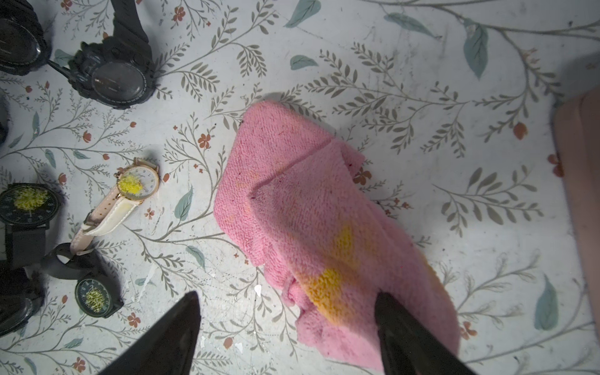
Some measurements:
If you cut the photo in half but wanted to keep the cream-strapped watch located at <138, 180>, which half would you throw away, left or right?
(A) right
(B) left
A
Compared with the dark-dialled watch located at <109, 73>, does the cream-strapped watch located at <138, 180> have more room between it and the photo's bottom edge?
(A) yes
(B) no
B
